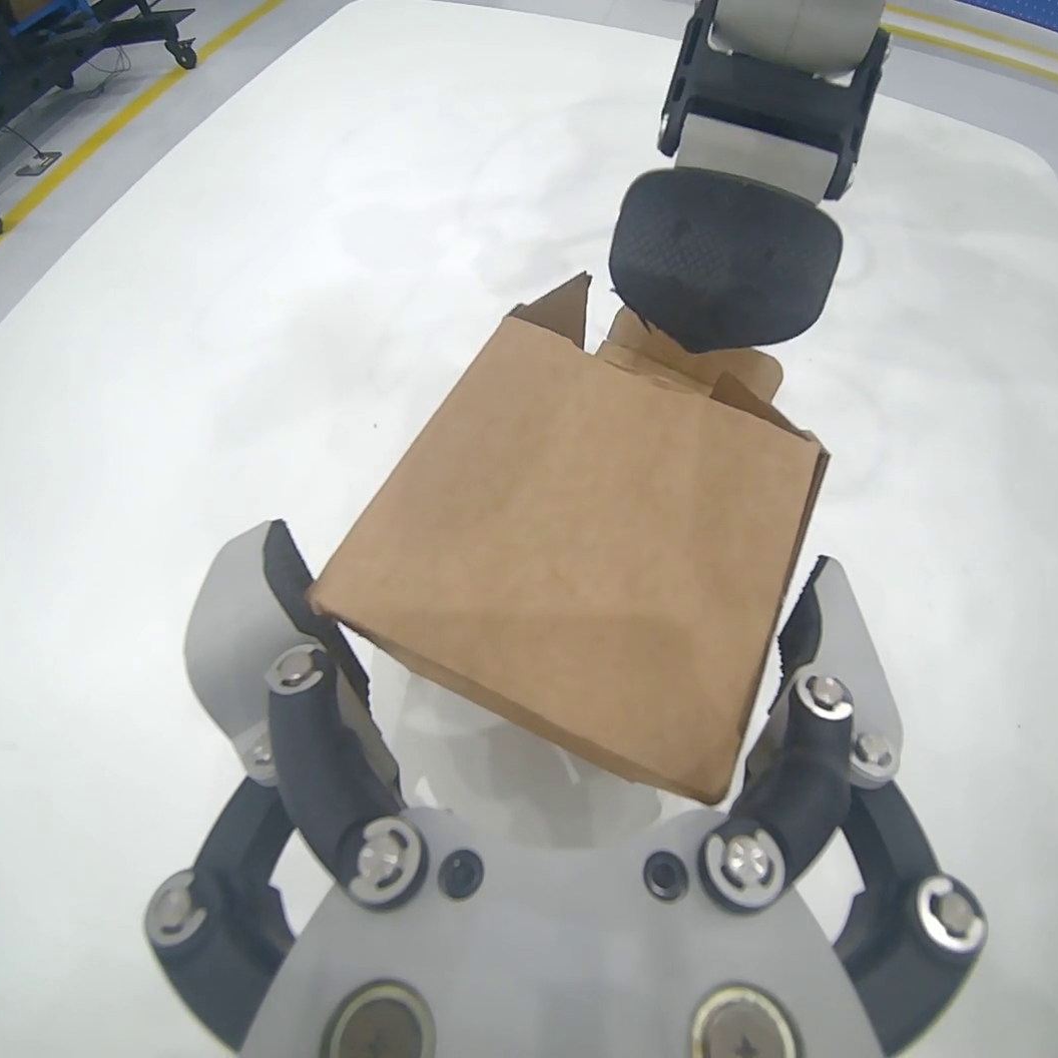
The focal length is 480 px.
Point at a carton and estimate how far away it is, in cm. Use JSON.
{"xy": [568, 563], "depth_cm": 8.9}
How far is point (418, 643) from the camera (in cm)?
8.2
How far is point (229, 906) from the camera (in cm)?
6.3
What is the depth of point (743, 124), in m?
0.116
